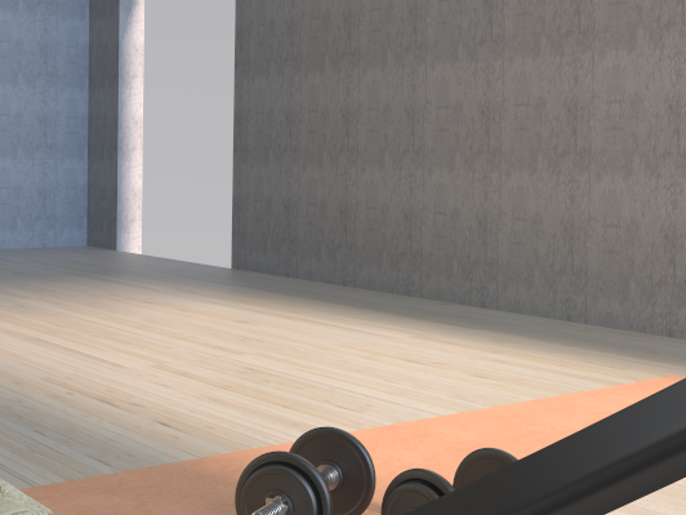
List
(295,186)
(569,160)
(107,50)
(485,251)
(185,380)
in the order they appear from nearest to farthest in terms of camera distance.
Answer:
(185,380), (569,160), (485,251), (295,186), (107,50)

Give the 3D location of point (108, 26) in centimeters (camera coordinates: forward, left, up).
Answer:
(789, 163, 161)

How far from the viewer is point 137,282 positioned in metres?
5.98

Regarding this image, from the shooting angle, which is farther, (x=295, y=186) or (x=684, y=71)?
(x=295, y=186)

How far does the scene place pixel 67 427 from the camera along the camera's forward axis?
2.79 m

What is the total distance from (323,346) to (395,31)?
6.95ft

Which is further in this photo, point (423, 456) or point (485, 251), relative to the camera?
point (485, 251)

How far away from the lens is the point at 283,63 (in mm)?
6322

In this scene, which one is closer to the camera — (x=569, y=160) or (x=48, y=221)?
(x=569, y=160)

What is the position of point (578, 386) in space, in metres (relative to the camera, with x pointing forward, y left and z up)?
(3.42, -0.70, -0.38)

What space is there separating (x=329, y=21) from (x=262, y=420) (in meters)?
3.49

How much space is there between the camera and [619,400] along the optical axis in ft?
10.6

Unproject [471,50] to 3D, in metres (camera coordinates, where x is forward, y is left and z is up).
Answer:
(5.19, -0.59, 0.94)

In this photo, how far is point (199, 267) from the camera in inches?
268

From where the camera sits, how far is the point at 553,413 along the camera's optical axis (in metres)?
3.04

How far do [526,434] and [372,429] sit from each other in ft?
1.24

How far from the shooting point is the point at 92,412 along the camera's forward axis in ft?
9.70

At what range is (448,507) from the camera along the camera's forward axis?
1.31m

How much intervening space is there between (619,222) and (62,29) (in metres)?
4.83

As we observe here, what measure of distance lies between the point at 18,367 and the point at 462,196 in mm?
2397

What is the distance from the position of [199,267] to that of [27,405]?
3.80m

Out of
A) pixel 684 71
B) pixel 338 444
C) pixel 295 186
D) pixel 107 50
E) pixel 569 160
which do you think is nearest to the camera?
pixel 338 444

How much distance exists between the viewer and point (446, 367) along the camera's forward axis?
12.1 ft
